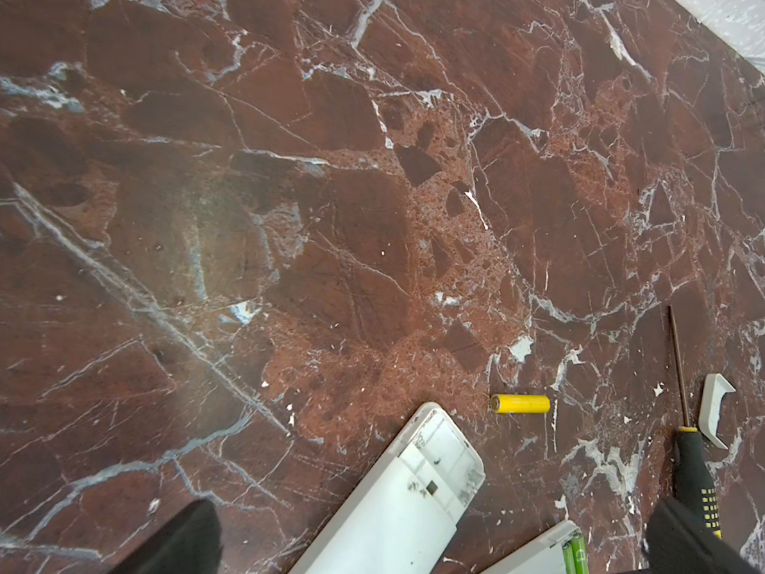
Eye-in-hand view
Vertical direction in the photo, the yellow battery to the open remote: down.
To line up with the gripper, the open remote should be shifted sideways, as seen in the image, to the right.
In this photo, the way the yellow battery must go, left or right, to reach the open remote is left.
